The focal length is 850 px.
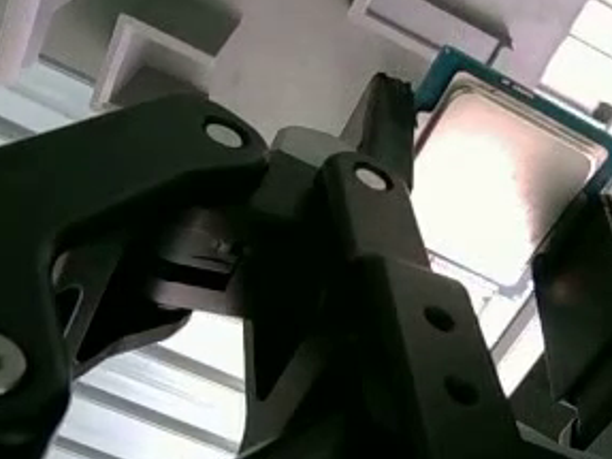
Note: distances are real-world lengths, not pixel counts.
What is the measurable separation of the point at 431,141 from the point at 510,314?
250mm

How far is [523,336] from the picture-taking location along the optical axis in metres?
0.38

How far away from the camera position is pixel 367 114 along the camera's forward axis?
134 millimetres

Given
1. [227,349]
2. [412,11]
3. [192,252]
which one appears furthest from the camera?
[227,349]

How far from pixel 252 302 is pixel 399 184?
2.5 centimetres

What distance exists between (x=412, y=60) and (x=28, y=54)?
15.9 centimetres

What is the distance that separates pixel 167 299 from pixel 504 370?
0.977ft

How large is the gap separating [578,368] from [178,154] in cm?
6.8

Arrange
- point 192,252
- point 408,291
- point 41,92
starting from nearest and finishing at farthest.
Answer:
point 408,291
point 192,252
point 41,92

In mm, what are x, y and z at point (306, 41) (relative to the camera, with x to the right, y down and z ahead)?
(1, -69, 316)

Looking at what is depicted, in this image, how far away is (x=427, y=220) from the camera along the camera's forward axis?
147mm

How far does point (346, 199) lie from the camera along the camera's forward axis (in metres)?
0.10

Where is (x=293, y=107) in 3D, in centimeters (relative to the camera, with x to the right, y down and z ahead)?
(-0.4, -4.7, 33.1)

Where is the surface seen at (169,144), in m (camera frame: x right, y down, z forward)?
(-0.016, -0.010, 0.105)

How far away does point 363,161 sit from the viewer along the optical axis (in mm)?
115

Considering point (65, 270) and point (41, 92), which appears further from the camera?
point (41, 92)

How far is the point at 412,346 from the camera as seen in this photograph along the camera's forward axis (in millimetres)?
82

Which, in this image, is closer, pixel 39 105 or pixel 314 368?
pixel 314 368

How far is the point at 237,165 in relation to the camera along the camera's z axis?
0.11m

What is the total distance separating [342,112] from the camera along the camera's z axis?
329 millimetres

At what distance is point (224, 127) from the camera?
0.12 meters

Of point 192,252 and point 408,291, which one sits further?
point 192,252

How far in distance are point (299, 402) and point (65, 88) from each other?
0.918ft
